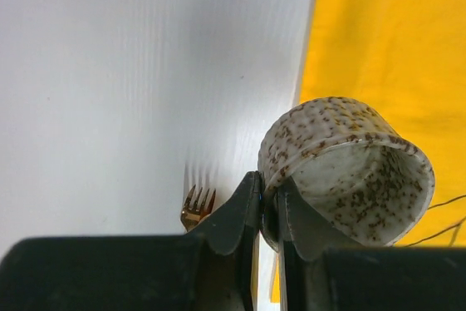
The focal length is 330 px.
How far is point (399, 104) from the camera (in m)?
0.243
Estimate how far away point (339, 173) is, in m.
0.163
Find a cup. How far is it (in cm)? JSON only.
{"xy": [368, 179], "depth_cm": 16.4}
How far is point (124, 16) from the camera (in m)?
0.211
